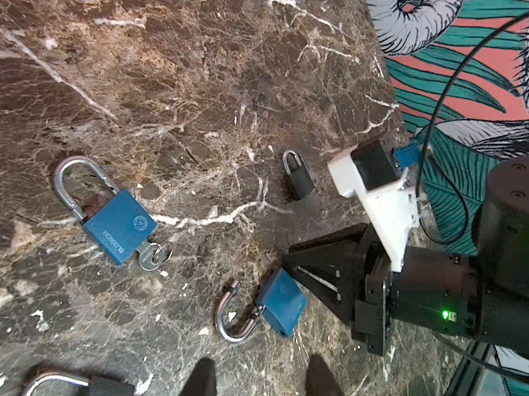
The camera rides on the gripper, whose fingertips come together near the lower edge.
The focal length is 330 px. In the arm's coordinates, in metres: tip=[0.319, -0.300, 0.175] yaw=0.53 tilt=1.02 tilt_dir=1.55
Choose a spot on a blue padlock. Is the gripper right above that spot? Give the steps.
Blue padlock: pixel (121, 225)
Going straight down, the gripper lands at: (89, 342)
Gap right in the picture ≈ 0.005 m
Gap up in the picture ≈ 0.068 m
Picture right, in the arm's axes = (cos(yaw), sin(yaw)) = (cos(0.53), sin(0.53)) = (0.863, 0.506)
Picture up, in the arm's axes = (-sin(yaw), cos(yaw)) = (-0.506, 0.863)
Move = gap right · picture right + gap up · picture up = 0.005 · (0.863, 0.506) + 0.068 · (-0.506, 0.863) = (-0.030, 0.061) m
Target = tip + move = (0.319, -0.300) + (-0.030, 0.061) = (0.289, -0.239) m
Distance to move = √((-0.030)² + 0.061²) = 0.068 m
Lined up (within 0.02 m)? 0.068 ≥ 0.02, so no
